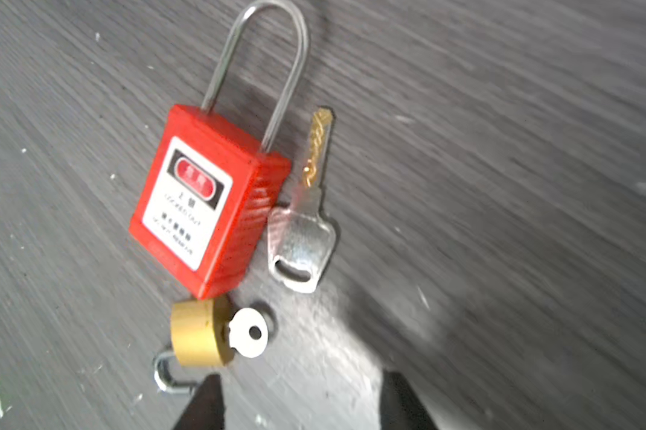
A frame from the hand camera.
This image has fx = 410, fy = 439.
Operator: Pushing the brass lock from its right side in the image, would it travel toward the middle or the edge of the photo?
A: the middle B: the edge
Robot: B
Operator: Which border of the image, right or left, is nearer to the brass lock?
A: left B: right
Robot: A
